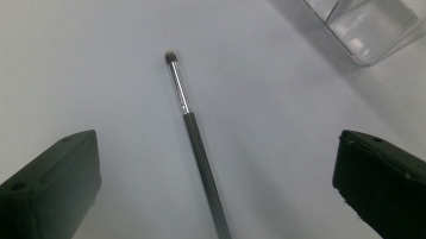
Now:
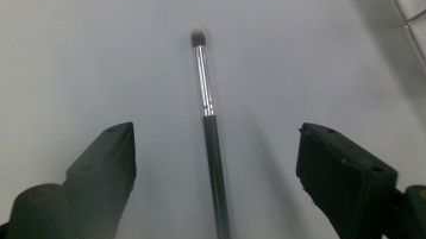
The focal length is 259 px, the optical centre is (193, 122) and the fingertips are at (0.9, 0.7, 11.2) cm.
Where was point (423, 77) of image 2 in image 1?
[348, 59]
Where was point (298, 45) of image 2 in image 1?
[249, 51]
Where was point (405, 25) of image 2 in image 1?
[324, 25]
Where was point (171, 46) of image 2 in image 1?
[150, 67]
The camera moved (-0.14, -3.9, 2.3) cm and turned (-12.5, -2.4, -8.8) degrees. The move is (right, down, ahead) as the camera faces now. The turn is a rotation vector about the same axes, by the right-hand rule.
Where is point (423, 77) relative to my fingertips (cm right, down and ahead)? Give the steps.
Same point in image 1: (348, 59)
Lens distortion: small
With the camera's turn undone = (348, 59) rotated by (12.5, 2.4, 8.8) degrees = (388, 21)
Disparity in y = 21 - 77 = -56 px
Pixels from centre = 21 - 122 = -101 px
Depth = (focal length · move down - pixels from centre · move ahead) / disparity = (259 · (-3.9) - (-101) · 2.3) / (-56) = (-1010.1 - (-232.3)) / (-56) = -777.8 / (-56) = 13.9 cm
Right of the camera = (x - centre x) · depth / focal length = (423 - 193) · 13.9 / 259 = 12.3 cm
Down from the camera = (y - centre y) · depth / focal length = (77 - 122) · 13.9 / 259 = -2.4 cm
Offset = (right, down, depth) - fingertips = (12.3, -2.4, 13.9) - (0.9, 0.7, 11.2) = (11.4, -3.1, 2.7) cm
Is that point where the fingertips would close? no
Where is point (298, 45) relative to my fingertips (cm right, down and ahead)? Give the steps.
Same point in image 1: (249, 51)
Lens distortion: small
With the camera's turn undone = (249, 51) rotated by (12.5, 2.4, 8.8) degrees = (282, -4)
Disparity in y = -4 - 45 = -49 px
Pixels from centre = -4 - 122 = -126 px
Depth = (focal length · move down - pixels from centre · move ahead) / disparity = (259 · (-3.9) - (-126) · 2.3) / (-49) = (-1010.1 - (-289.8)) / (-49) = -720.3 / (-49) = 14.7 cm
Right of the camera = (x - centre x) · depth / focal length = (298 - 193) · 14.7 / 259 = 6.0 cm
Down from the camera = (y - centre y) · depth / focal length = (45 - 122) · 14.7 / 259 = -4.4 cm
Offset = (right, down, depth) - fingertips = (6.0, -4.4, 14.7) - (0.9, 0.7, 11.2) = (5.1, -5.1, 3.5) cm
Is that point where the fingertips would close? no
